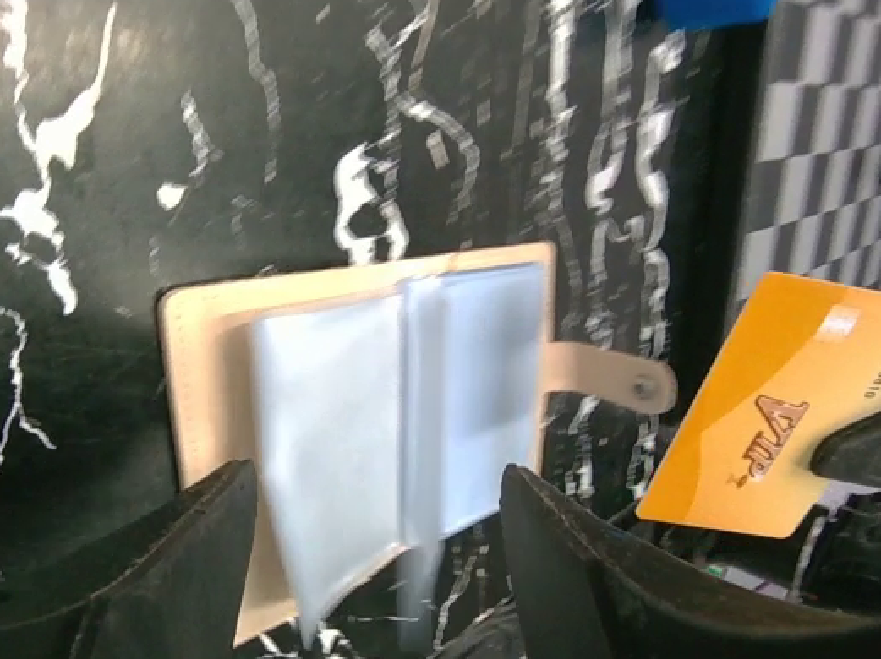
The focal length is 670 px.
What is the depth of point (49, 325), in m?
0.145
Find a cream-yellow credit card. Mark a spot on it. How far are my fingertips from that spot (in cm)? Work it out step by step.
Where the fingertips would meet: at (376, 480), depth ~ 14.9 cm
Cream-yellow credit card: at (815, 355), depth ~ 17.7 cm
Forward = object depth - fingertip depth = 17.7 - 14.9 = 2.8 cm
Right of the fingertips ~ 11.8 cm
Down from the fingertips ~ -3.0 cm
Straight-line distance = sqrt(forward**2 + right**2 + down**2) = sqrt(2.8**2 + 11.8**2 + (-3.0)**2) = 12.5 cm
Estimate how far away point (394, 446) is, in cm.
22.3
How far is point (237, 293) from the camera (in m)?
0.172
